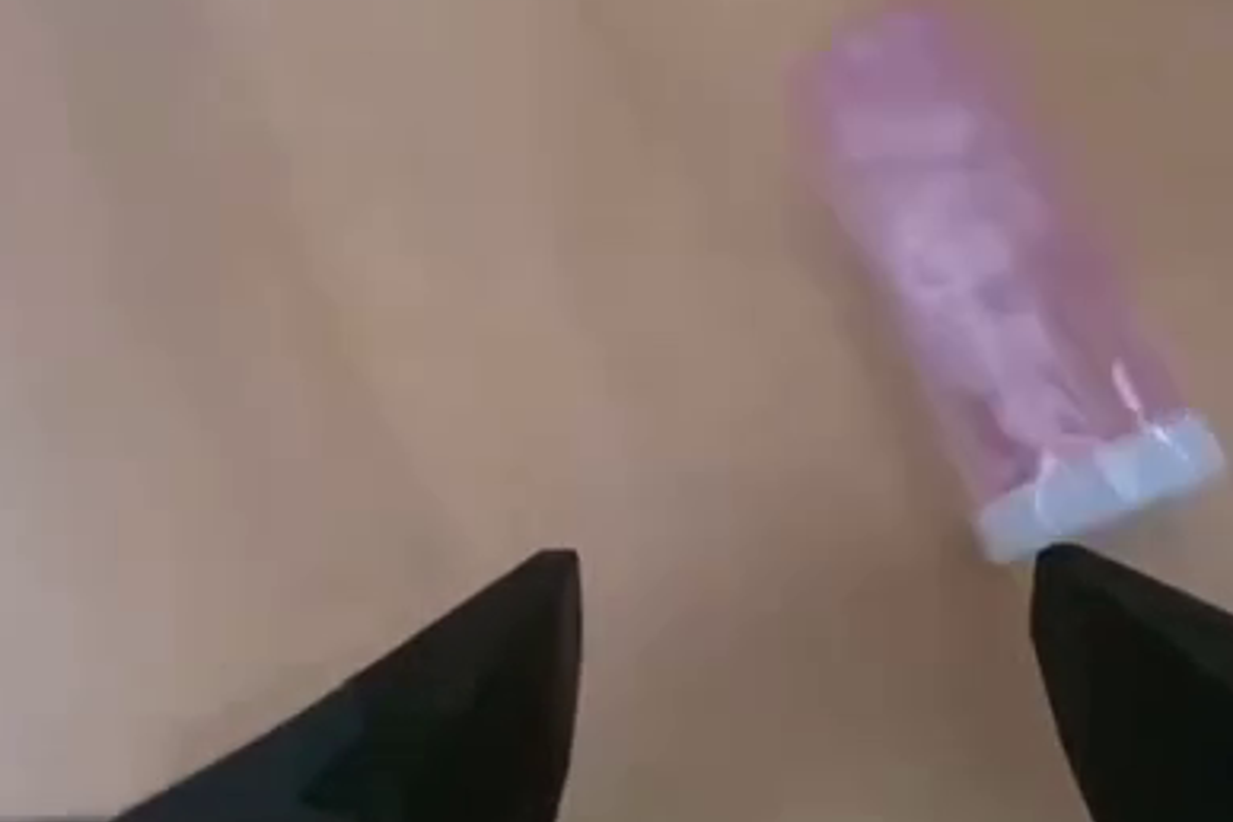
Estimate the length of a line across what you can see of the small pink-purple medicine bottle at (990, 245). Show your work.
True size ≈ 7.3 cm
Edge pixels: (889, 15), (1111, 519)
Apparent size = √((1111 − 889)² + (519 − 15)²) = 551 px
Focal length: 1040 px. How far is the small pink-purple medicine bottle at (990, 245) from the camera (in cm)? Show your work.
Distance = focal length × true size ÷ apparent size = 1040 × 7.3 ÷ 551 = 13.8 cm
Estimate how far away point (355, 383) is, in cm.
14.1
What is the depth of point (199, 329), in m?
0.14
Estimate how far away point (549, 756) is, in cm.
9.0
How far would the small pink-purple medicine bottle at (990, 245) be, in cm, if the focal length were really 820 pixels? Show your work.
Distance = focal length × true size ÷ apparent size = 820 × 7.3 ÷ 551 = 10.9 cm
